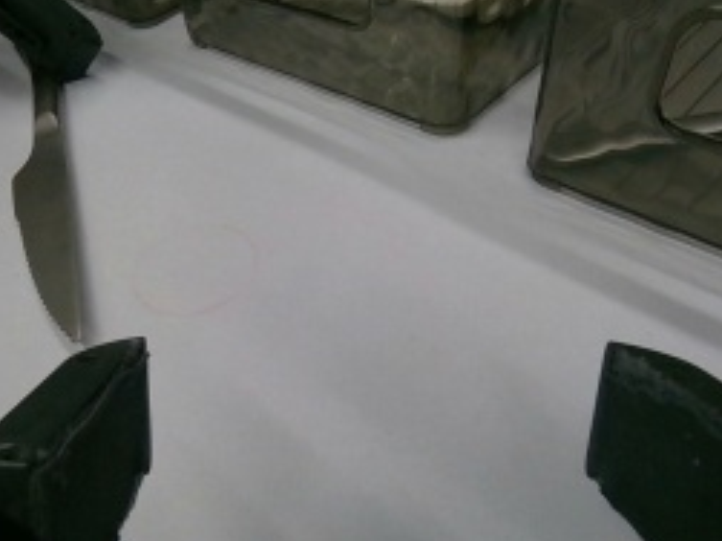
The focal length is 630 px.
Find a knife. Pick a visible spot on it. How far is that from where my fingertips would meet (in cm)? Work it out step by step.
Where the fingertips would meet: at (356, 376), depth: about 11.2 cm
Knife: at (41, 182), depth: about 22.7 cm
Ahead = object depth - fingertip depth = 22.7 - 11.2 = 11.5 cm
Right of the fingertips: about -10.5 cm
Down from the fingertips: about -6.2 cm
Total distance = sqrt(ahead^2 + right^2 + down^2) = sqrt(11.5^2 + (-10.5)^2 + (-6.2)^2) = 16.8 cm
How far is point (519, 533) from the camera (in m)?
0.130
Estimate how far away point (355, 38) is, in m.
0.217
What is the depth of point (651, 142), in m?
0.164
